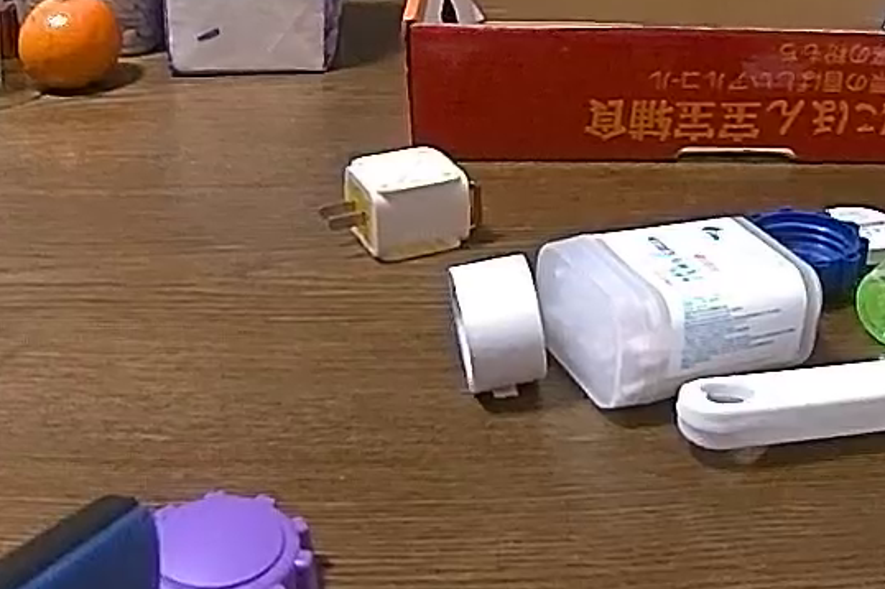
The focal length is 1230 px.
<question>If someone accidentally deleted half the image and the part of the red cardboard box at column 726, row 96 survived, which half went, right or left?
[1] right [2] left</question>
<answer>[2] left</answer>
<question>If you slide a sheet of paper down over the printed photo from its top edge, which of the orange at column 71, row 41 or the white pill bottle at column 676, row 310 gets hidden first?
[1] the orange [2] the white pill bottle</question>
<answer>[1] the orange</answer>
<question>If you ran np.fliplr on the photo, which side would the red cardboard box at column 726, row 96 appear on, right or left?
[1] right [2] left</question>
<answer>[2] left</answer>
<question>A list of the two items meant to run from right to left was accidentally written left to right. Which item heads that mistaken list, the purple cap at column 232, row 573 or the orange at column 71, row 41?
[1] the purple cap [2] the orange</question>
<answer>[2] the orange</answer>
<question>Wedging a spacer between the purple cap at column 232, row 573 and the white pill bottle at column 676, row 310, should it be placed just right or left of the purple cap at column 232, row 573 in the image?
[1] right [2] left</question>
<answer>[1] right</answer>
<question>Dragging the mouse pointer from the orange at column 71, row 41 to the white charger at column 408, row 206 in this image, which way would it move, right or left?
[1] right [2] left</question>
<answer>[1] right</answer>
